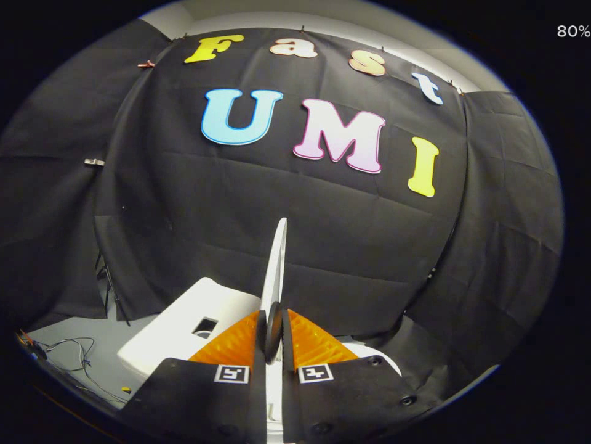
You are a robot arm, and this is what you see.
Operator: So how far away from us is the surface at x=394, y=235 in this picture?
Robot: 82.3 centimeters
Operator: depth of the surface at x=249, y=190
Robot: 77.2 centimeters
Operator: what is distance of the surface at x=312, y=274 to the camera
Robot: 85.8 centimeters
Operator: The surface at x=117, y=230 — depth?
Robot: 73.3 centimeters
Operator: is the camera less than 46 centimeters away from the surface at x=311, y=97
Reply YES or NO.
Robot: NO
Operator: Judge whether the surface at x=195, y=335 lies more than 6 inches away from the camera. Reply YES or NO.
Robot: YES
